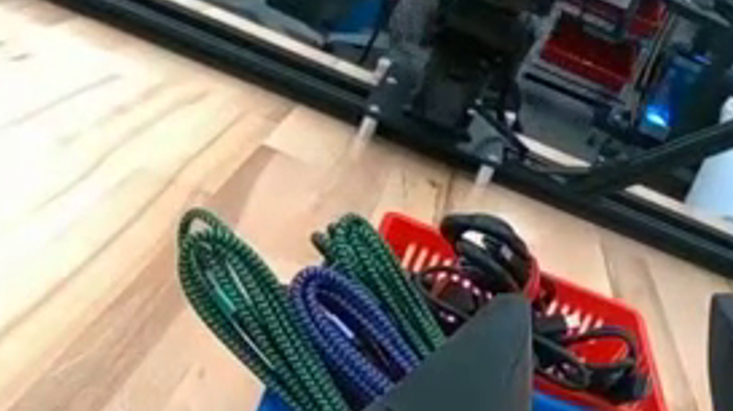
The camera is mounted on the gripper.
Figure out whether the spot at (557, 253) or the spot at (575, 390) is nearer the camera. Looks like the spot at (575, 390).
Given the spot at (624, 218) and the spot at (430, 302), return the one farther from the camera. The spot at (624, 218) is the farther one.
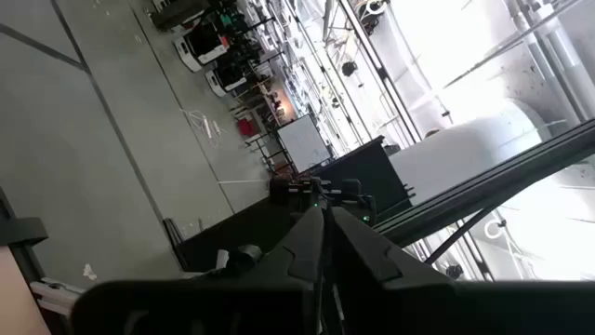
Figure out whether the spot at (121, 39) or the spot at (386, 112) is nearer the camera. Looks like the spot at (121, 39).
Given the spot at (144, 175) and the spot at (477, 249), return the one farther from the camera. The spot at (477, 249) is the farther one.
